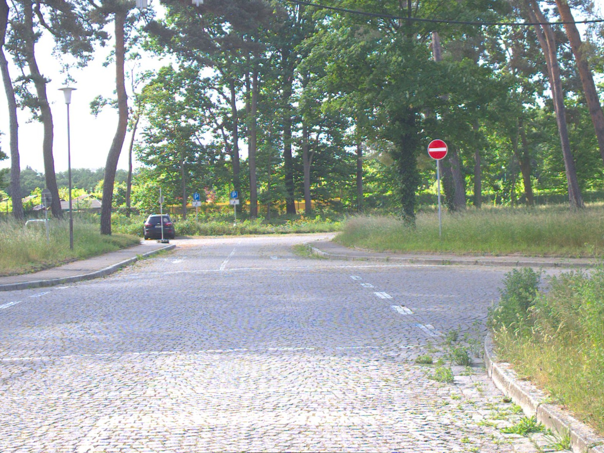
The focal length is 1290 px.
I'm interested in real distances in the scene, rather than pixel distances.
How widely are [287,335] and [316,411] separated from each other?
5.52 m

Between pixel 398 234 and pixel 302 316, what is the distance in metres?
25.3

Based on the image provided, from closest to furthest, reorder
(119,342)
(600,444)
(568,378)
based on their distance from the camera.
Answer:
(600,444), (568,378), (119,342)

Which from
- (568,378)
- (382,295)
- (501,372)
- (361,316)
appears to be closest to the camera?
(568,378)

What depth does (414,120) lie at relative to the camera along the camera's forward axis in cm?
4356

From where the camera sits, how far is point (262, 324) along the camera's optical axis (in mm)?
16621

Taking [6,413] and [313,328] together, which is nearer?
[6,413]

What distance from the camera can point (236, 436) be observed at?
28.3 feet

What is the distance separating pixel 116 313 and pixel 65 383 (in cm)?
738

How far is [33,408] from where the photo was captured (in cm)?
1005

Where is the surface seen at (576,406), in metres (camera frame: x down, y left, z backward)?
(1.22, -1.87, -8.84)

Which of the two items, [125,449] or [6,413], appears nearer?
[125,449]

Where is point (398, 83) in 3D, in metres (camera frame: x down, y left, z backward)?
(-4.67, -3.18, -42.63)

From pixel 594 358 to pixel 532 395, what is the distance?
55 centimetres

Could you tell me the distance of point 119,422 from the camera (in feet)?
30.5

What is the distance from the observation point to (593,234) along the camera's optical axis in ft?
111

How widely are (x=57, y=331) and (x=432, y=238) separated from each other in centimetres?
2375

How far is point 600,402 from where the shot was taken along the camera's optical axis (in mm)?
8611

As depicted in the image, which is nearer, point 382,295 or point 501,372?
point 501,372

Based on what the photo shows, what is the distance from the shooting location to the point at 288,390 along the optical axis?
10704mm

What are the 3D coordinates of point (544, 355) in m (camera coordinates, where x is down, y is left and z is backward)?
(1.05, -1.99, -10.61)

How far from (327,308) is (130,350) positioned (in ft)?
17.7

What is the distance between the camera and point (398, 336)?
14910 millimetres
